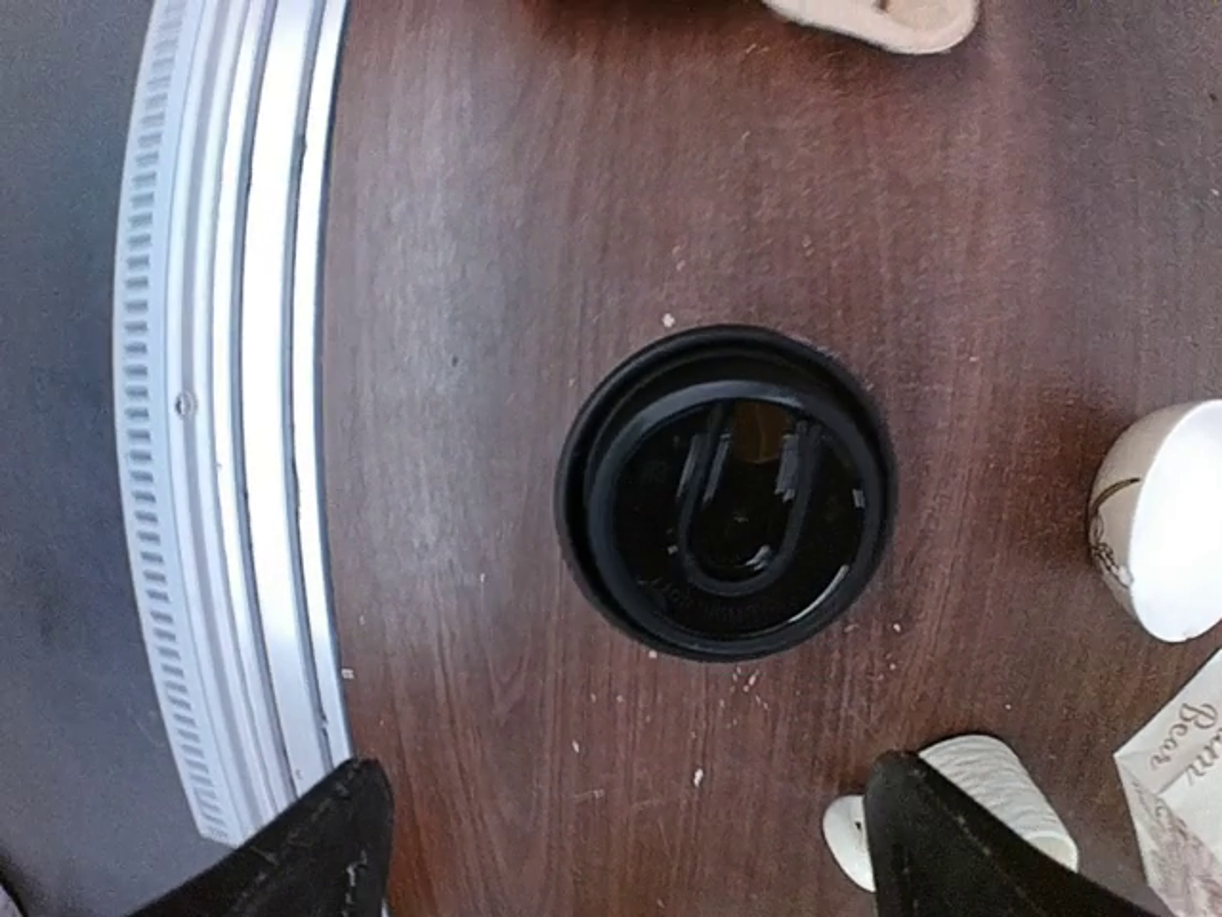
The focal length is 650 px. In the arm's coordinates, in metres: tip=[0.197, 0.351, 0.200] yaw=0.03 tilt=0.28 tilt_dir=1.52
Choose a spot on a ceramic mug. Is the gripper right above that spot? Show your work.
Ceramic mug: pixel (1156, 495)
Spot straight below the gripper: (623, 637)
Error right in the image ≈ 0.229 m
Error up in the image ≈ 0.016 m
Image right, in the arm's axes = (cos(yaw), sin(yaw)) = (cos(0.03), sin(0.03)) = (1.000, 0.030)
Image up, in the arm's axes = (-sin(yaw), cos(yaw)) = (-0.030, 1.000)
Move = error right × image right + error up × image up = 0.229 × (1.000, 0.030) + 0.016 × (-0.030, 1.000) = (0.229, 0.023) m
Target = tip + move = (0.197, 0.351) + (0.229, 0.023) = (0.426, 0.374) m
Distance to move = √(0.229² + 0.023²) = 0.230 m
Lined up (within 0.02 m)? 0.230 ≥ 0.02, so no
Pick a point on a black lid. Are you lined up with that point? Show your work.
Black lid: pixel (728, 478)
Spot straight below the gripper: (623, 637)
Error right in the image ≈ 0.024 m
Error up in the image ≈ 0.040 m
Image right, in the arm's axes = (cos(yaw), sin(yaw)) = (cos(0.03), sin(0.03)) = (1.000, 0.030)
Image up, in the arm's axes = (-sin(yaw), cos(yaw)) = (-0.030, 1.000)
Move = error right × image right + error up × image up = 0.024 × (1.000, 0.030) + 0.040 × (-0.030, 1.000) = (0.023, 0.041) m
Target = tip + move = (0.197, 0.351) + (0.023, 0.041) = (0.220, 0.392) m
Distance to move = √(0.023² + 0.041²) = 0.047 m
Lined up (within 0.02 m)? 0.047 ≥ 0.02, so no
